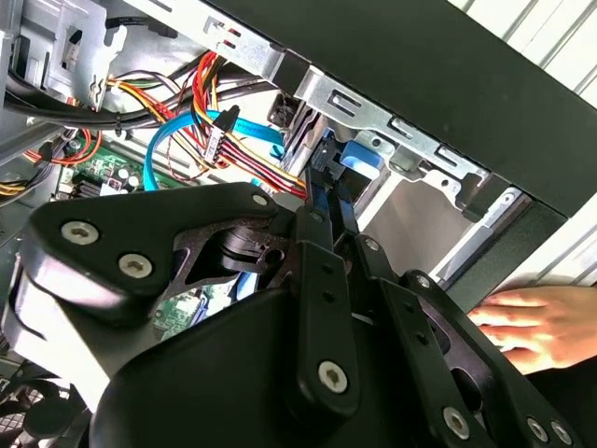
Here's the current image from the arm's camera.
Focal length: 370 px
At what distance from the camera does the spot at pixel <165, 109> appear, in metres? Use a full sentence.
The camera is separated from the spot at pixel <165, 109> by 0.223 metres.

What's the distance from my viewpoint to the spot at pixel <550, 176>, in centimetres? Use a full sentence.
Along the camera's viewing axis, the spot at pixel <550, 176> is 13.9 centimetres out.

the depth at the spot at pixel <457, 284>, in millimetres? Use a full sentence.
The camera sees the spot at pixel <457, 284> at a depth of 167 millimetres.

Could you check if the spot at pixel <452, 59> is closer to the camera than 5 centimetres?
No.

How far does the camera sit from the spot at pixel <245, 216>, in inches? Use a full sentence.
The spot at pixel <245, 216> appears at a camera distance of 4.1 inches.

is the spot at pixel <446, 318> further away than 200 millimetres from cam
No.

